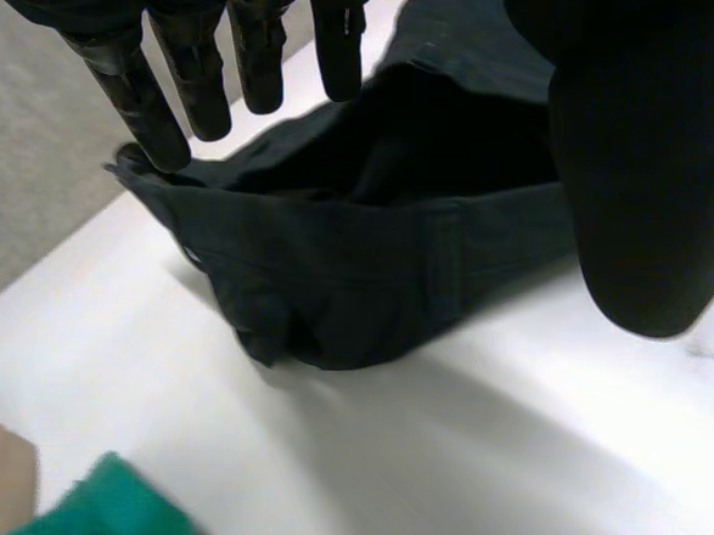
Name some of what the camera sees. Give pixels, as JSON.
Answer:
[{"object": "green cloth", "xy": [97, 517]}]

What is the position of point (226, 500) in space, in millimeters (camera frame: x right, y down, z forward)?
(-64, 115, 231)

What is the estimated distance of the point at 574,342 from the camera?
209 millimetres

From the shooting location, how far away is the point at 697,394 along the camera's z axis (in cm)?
17.7

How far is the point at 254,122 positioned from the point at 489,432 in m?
0.550

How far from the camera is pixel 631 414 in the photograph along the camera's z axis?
180 mm

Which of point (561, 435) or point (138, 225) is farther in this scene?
point (138, 225)

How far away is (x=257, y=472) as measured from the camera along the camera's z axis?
9.25 inches

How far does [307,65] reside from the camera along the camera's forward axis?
705 mm

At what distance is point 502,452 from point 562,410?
0.097 feet

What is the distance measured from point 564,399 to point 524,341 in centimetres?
3.3

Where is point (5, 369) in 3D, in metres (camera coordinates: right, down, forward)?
(-0.338, 0.098, 0.450)

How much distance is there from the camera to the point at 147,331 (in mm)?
372

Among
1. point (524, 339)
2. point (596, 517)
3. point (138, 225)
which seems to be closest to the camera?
point (596, 517)

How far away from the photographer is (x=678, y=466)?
0.536 ft

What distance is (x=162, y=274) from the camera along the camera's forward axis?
1.405ft

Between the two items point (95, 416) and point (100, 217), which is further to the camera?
point (100, 217)

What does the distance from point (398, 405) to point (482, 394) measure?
39 millimetres
